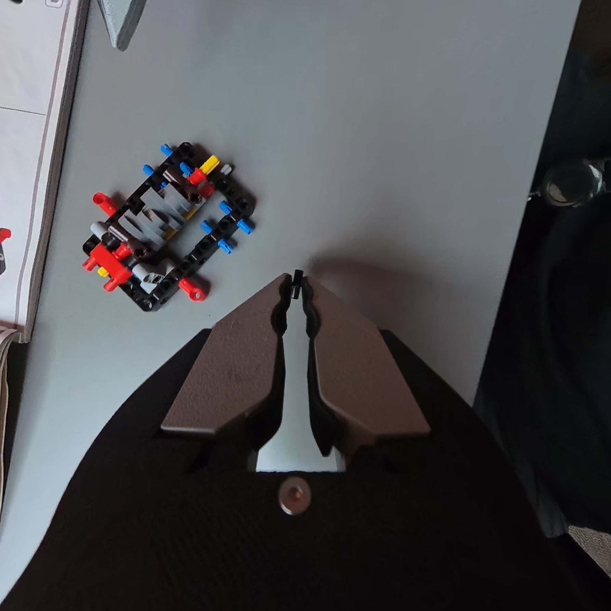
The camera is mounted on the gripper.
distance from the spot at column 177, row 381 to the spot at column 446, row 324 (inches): 5.8
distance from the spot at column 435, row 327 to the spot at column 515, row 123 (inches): 4.9
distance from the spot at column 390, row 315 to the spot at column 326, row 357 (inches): 3.6
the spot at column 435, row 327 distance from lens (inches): 6.4
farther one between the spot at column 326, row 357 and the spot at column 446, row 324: spot at column 446, row 324
